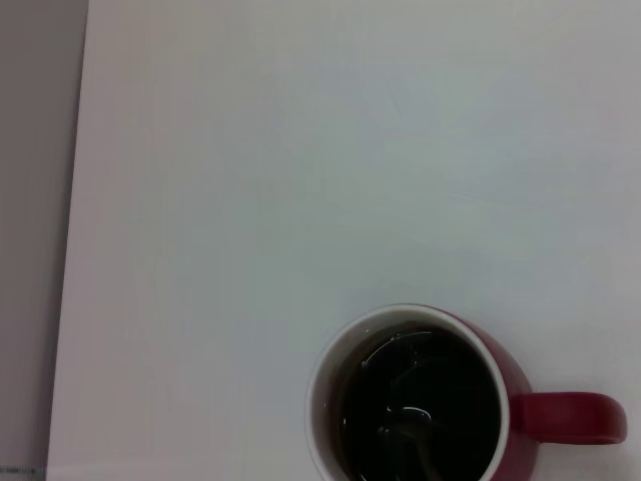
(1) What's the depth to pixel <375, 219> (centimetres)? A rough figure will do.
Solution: 35
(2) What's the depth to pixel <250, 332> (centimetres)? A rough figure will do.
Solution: 36
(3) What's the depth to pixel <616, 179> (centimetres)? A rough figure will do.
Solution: 31
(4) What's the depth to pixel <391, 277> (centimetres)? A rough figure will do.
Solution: 34
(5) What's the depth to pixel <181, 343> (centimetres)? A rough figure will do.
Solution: 37
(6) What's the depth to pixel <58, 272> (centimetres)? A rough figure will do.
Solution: 43
